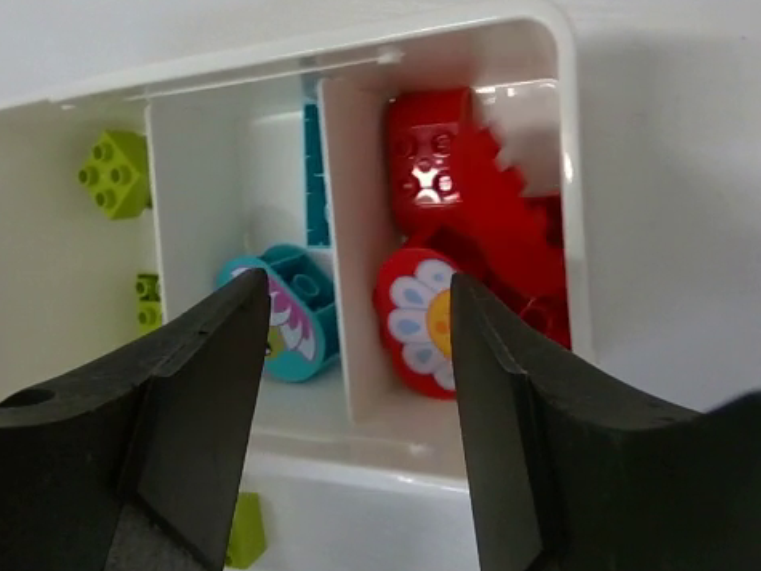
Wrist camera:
(1) how far is the lime green brick near (116, 170) away from the gripper tips
Tell me briefly.
Solution: Something like 19.9 centimeters.
